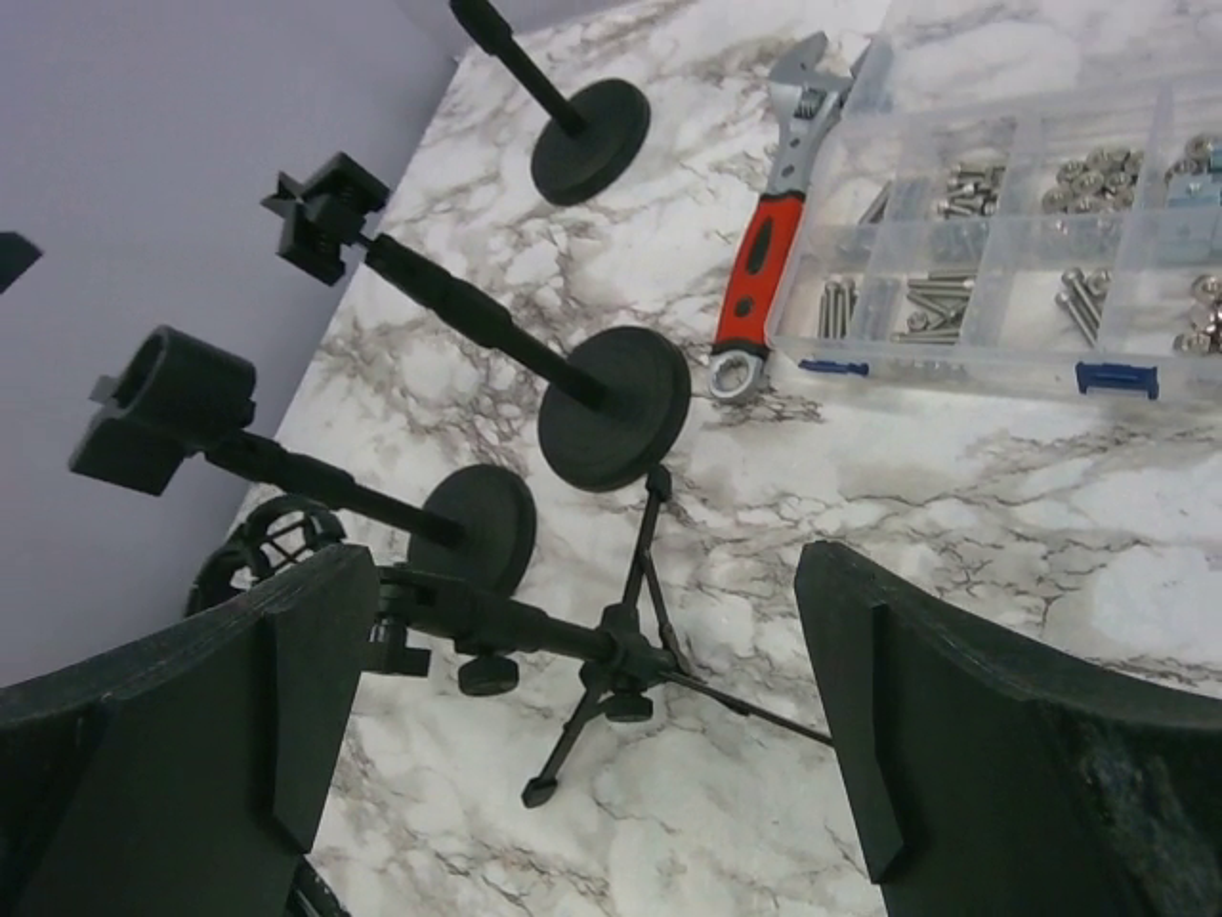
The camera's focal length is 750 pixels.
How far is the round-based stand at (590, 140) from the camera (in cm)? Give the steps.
Physical size ≈ 10.5 cm
Edge pixels: (541, 191), (639, 92)
Apparent size = √((639 − 541)² + (191 − 92)²) = 139 px
Depth = focal length × physical size ÷ apparent size = 750 × 10.5 ÷ 139 = 56.7 cm
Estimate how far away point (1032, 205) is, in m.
0.36
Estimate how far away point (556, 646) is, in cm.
30.1
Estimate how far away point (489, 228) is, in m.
0.64
